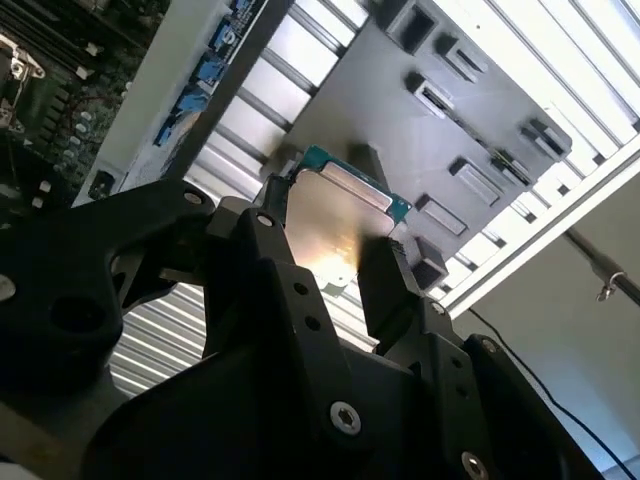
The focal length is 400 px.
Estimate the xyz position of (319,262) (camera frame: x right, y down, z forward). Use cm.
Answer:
(0.0, 0.9, 15.0)

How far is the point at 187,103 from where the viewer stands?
212 mm

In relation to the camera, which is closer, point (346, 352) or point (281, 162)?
point (346, 352)

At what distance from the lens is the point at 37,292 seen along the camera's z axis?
61 mm

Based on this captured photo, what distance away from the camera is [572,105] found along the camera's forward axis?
0.352 metres

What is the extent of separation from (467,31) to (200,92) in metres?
0.235

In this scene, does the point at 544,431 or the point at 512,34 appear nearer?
the point at 544,431

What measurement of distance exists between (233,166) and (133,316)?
0.242m

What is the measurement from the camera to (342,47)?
327 millimetres

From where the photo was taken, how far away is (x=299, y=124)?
35.5cm

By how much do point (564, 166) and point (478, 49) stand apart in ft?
0.514

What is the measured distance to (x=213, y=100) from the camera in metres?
0.330

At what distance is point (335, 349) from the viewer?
0.075 meters

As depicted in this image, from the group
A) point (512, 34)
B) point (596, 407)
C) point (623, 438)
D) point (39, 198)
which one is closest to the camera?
point (512, 34)

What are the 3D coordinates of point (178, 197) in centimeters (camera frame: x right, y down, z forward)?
(-3.6, -1.1, 10.2)

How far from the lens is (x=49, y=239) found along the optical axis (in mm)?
71

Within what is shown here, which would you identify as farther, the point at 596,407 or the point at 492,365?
the point at 596,407

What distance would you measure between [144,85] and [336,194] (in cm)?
10.9

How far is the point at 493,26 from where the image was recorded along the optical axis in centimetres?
32.2

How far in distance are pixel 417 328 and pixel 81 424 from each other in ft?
0.264

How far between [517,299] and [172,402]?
167.0 centimetres

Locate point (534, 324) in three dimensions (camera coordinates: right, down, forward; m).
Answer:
(0.873, 0.345, 1.592)

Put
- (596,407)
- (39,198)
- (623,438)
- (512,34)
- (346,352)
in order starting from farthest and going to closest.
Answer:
(623,438) > (596,407) > (39,198) > (512,34) > (346,352)
